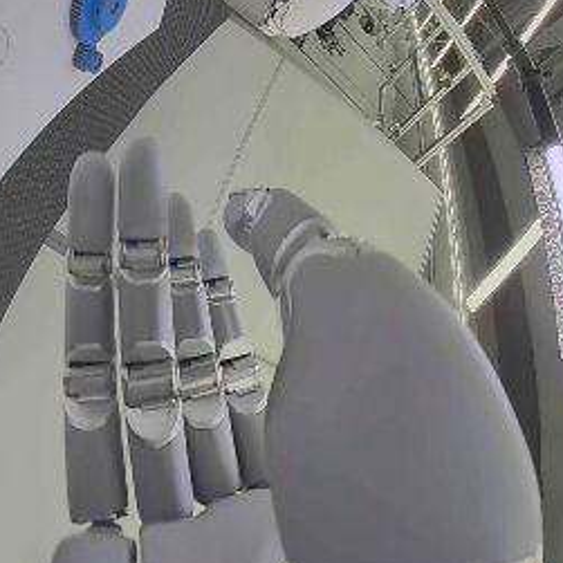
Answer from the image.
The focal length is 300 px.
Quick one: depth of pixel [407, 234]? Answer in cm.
The photo places pixel [407, 234] at a depth of 145.8 cm.

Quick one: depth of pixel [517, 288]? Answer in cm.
The photo places pixel [517, 288] at a depth of 207.7 cm.

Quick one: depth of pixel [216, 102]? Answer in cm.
The photo places pixel [216, 102] at a depth of 109.3 cm.

